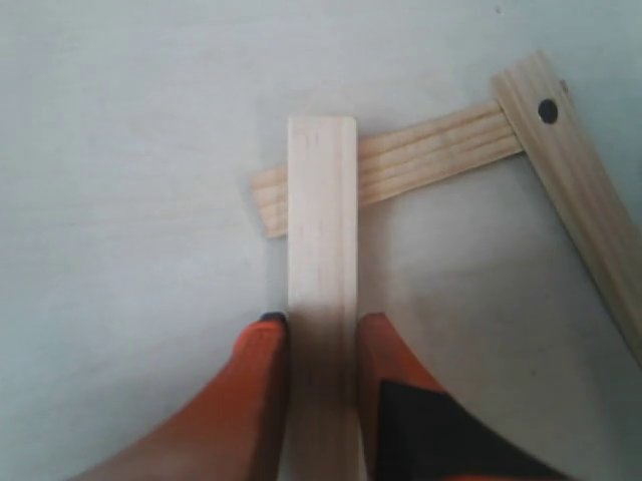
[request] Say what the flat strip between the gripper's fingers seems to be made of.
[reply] It seems to be made of wood.
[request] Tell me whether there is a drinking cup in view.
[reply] No, there is no drinking cup in view.
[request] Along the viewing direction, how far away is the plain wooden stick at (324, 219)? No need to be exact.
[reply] Maybe 0.11 m.
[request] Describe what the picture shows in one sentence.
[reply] Reddish-orange gripper fingers are around a flat, pale wooden stick on a light surface, with two more wooden pieces nearby, one of them marked with a dark round spot.
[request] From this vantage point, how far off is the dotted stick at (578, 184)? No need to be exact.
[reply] The dotted stick at (578, 184) sits about 0.15 m away.
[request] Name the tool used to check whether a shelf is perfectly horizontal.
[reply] A spirit level.
